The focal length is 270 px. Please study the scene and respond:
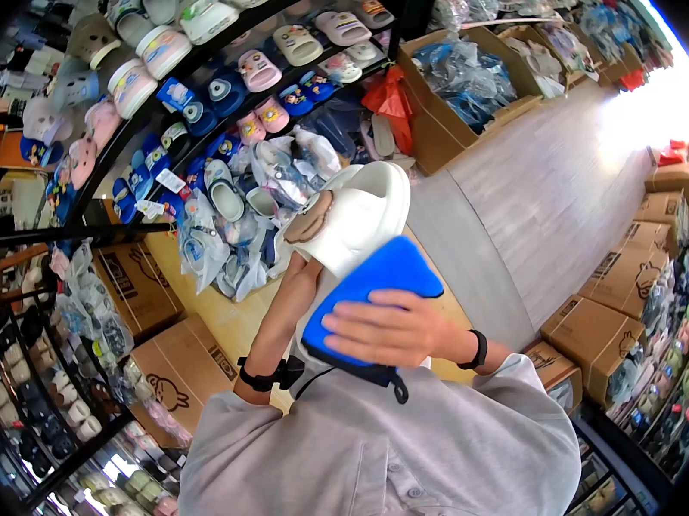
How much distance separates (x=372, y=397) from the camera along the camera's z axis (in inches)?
12.89

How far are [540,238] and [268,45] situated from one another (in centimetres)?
202.2

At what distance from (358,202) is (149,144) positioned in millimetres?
771

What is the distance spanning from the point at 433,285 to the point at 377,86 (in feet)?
3.53

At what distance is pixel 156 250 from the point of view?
1.62m

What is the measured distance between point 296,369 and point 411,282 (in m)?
0.26

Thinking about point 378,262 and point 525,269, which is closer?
point 378,262

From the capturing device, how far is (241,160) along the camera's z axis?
2.480 ft

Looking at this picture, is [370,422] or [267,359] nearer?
[370,422]

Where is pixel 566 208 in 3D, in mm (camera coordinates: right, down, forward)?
(1790, -403, 1545)

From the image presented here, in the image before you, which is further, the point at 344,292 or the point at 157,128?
the point at 157,128

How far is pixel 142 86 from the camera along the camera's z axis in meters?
0.27

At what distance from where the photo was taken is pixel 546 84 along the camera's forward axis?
83.3 cm

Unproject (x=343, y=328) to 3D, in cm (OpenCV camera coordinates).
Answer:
(0.0, 6.7, 24.7)

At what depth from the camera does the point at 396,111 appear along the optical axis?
97.3 centimetres

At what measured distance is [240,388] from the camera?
37.5 cm

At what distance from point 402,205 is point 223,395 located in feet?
1.34

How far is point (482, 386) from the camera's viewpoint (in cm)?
37.1

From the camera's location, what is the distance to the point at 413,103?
3.043 feet

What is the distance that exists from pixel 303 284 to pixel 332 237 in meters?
0.09

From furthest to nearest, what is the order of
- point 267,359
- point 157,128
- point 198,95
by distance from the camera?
point 157,128
point 198,95
point 267,359

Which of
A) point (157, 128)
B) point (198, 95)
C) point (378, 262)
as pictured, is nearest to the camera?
point (378, 262)

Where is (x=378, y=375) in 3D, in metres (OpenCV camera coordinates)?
(0.036, 0.124, 0.259)
